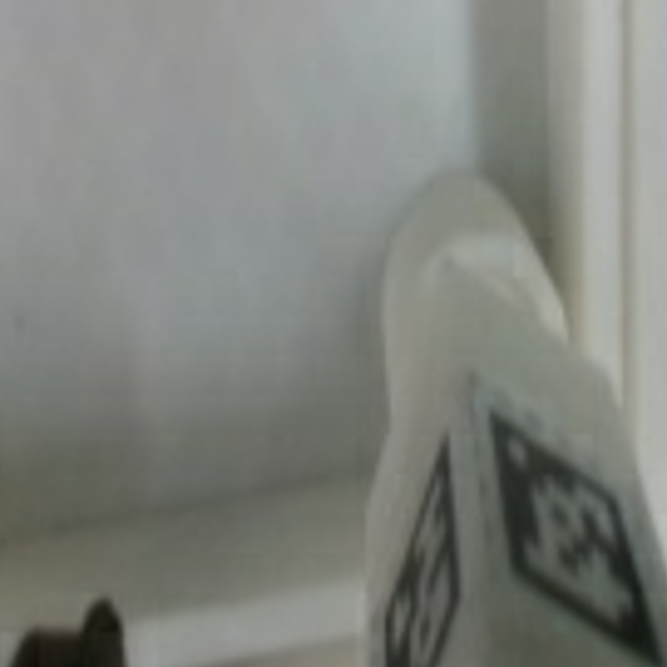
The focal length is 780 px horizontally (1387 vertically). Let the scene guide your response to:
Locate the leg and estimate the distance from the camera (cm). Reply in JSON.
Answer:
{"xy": [501, 417], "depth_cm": 10.2}

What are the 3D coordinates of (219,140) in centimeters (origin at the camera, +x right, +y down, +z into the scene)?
(-2.2, -2.1, 15.6)

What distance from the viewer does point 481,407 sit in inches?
4.00

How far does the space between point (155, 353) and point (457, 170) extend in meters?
0.065

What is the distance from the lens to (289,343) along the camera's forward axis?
6.40 inches

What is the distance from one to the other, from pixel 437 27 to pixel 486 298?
4.3cm

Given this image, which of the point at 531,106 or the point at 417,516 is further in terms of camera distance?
the point at 531,106

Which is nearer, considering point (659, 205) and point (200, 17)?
point (659, 205)

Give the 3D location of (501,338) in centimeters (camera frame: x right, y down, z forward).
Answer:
(2.5, 0.0, 11.5)

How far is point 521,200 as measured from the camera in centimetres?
15.6

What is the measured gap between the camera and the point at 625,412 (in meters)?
0.138

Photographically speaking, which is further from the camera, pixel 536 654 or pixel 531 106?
pixel 531 106

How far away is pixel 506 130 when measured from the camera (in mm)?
154

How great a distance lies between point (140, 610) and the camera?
150 millimetres

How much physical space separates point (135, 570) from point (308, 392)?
39 mm

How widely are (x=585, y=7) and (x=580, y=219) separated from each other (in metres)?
0.021

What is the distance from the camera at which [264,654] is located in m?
0.147

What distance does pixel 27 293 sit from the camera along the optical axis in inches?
6.35
